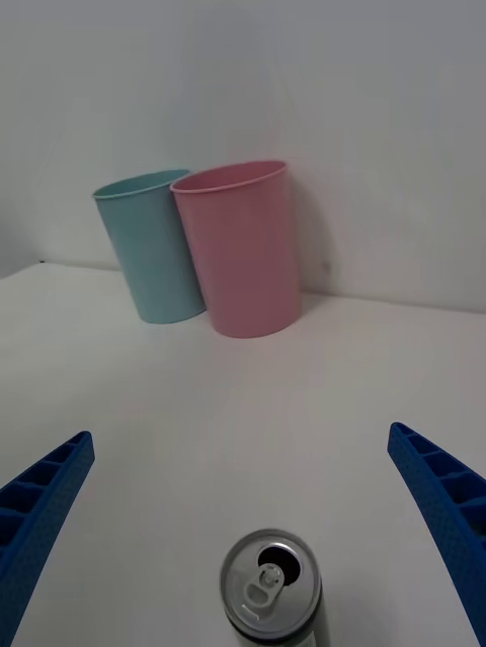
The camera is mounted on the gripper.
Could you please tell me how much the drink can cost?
I'm sorry, but I can't tell the can's price from the photo.
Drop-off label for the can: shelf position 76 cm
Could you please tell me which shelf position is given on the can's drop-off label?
The label gives a shelf position of 76 cm.
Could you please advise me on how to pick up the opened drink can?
Gently, keeping it upright
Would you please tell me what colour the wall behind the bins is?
The wall is white.
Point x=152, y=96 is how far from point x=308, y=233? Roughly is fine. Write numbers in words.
thirteen inches
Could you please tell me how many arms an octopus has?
An octopus has eight arms.
